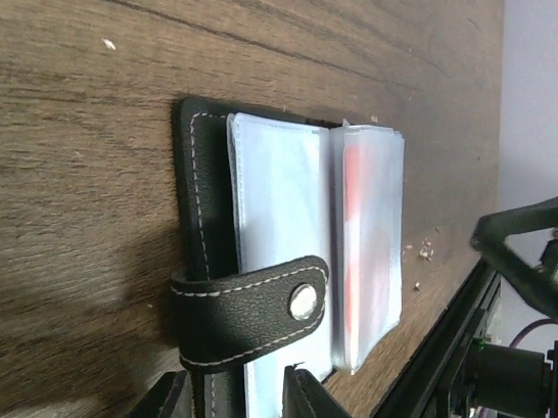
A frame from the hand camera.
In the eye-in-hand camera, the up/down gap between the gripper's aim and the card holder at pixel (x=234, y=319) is 18mm up.
